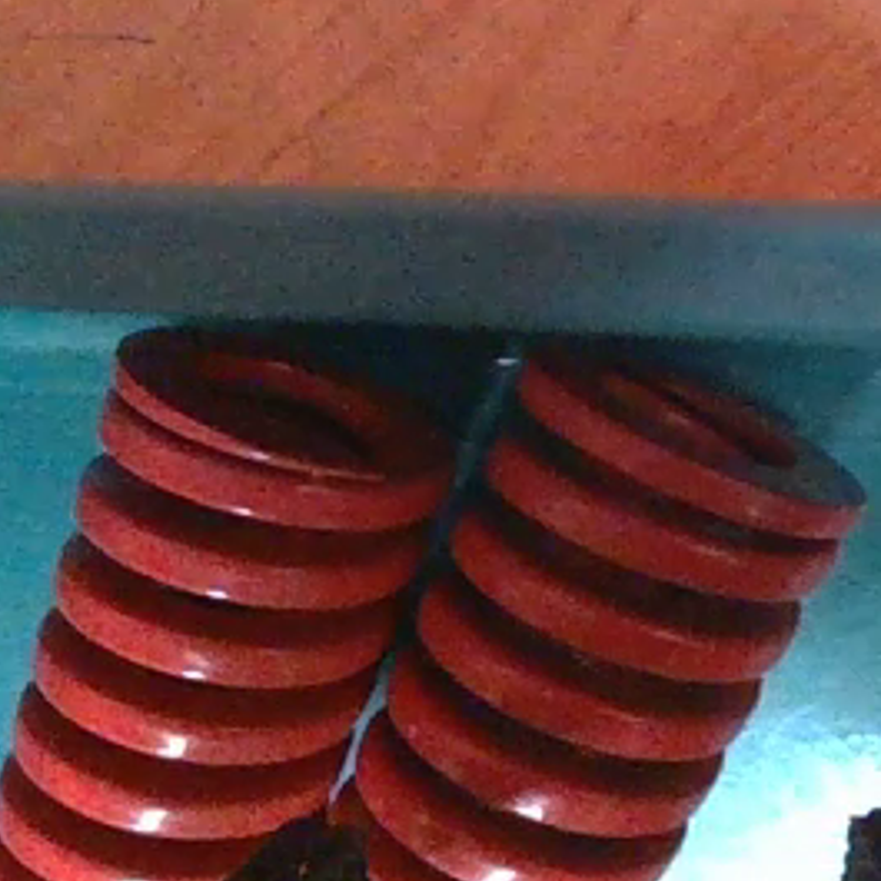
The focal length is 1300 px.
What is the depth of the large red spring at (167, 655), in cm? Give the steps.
Real span ≈ 2.7 cm
Edges: (46, 622), (360, 709)
Span in pixels = sqrt((360 - 46)^2 + (709 - 622)^2) = 326 px
Depth = focal length * real span / span in pixels = 1300 * 2.7 / 326 = 10.8 cm
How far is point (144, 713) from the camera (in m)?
0.103
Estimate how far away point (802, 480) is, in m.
0.103
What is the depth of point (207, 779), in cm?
10.6
